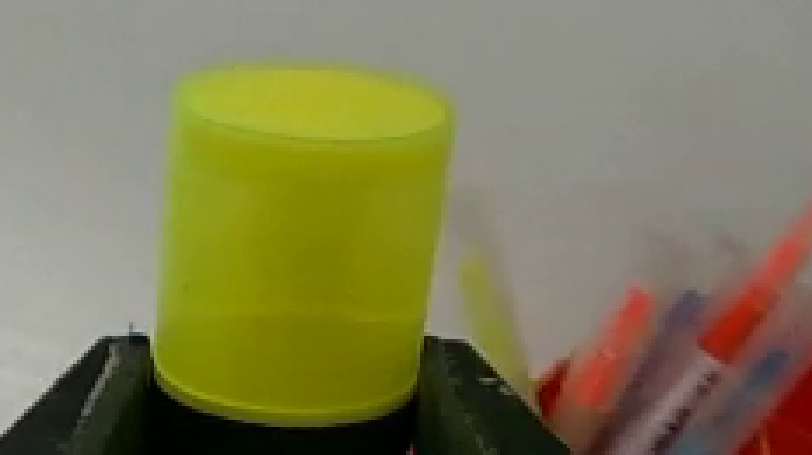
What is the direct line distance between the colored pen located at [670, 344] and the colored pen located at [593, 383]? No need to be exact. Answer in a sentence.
The distance is about 0.02 meters.
